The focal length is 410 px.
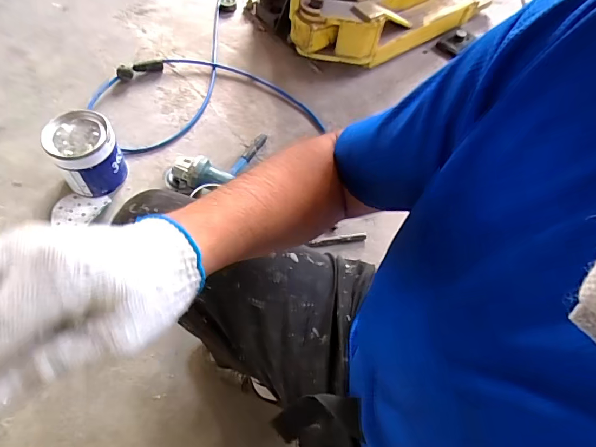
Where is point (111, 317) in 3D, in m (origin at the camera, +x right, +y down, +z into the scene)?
(-0.085, 0.043, 0.180)

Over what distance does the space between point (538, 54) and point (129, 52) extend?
1.38 meters

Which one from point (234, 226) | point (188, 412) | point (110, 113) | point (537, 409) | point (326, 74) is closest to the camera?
point (537, 409)

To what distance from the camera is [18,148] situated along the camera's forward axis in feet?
3.52

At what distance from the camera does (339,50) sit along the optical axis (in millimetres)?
1247

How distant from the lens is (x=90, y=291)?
6.62 inches

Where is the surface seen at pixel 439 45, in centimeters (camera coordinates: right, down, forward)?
(48.8, -61.9, 145.1)

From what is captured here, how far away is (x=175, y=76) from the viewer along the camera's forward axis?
1254 mm

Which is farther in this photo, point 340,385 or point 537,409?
point 340,385

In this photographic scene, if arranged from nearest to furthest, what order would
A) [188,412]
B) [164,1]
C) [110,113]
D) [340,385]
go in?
[340,385] < [188,412] < [110,113] < [164,1]

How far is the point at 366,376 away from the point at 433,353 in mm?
110

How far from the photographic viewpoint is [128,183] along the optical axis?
101.5 centimetres

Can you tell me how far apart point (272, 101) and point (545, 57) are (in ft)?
3.46

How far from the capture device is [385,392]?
358 millimetres

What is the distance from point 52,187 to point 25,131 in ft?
0.88

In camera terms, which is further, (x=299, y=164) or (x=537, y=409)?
(x=299, y=164)

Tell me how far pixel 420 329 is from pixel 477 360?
55 millimetres

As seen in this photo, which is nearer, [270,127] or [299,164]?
[299,164]

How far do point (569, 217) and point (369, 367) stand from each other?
0.766 ft

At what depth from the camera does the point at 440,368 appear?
28.8 centimetres

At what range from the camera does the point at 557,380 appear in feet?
0.69

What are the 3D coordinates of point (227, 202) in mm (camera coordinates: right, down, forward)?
(-49, -14, 279)

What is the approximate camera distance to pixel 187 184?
3.228 ft
